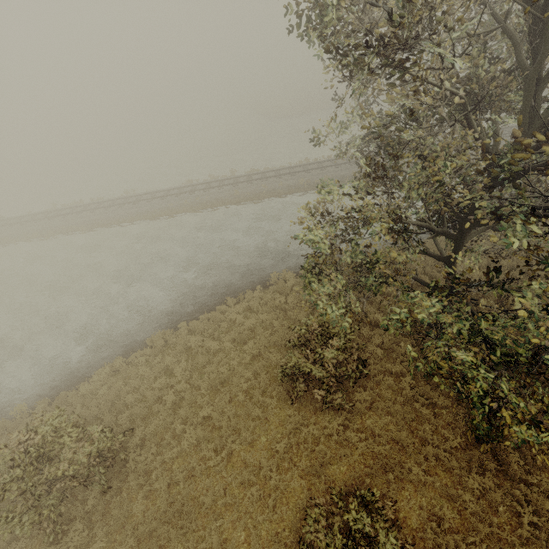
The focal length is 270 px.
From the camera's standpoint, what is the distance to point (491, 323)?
709 cm

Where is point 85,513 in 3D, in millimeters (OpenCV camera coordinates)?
(-5889, 7438, 8547)

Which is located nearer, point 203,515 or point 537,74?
point 537,74

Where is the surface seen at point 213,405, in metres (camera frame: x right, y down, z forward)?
(-2.41, 5.13, 10.77)

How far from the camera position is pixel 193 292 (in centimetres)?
1639

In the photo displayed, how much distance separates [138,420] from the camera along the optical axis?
1050 cm

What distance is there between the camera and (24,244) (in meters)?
25.8

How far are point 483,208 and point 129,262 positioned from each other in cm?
2090

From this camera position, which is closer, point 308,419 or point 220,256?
point 308,419

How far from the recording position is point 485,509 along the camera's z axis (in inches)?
285

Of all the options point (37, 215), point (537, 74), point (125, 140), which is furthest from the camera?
point (125, 140)

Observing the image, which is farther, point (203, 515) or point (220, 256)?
point (220, 256)

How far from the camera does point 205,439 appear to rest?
984 centimetres

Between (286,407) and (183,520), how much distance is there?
4441mm

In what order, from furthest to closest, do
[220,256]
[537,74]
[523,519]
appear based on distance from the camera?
[220,256]
[523,519]
[537,74]

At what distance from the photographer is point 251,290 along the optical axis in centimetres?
1562

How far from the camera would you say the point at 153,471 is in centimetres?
931

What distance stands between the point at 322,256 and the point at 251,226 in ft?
42.4

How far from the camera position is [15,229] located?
87.5ft

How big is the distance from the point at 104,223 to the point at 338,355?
2575 cm

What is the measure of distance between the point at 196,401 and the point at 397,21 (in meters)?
12.3
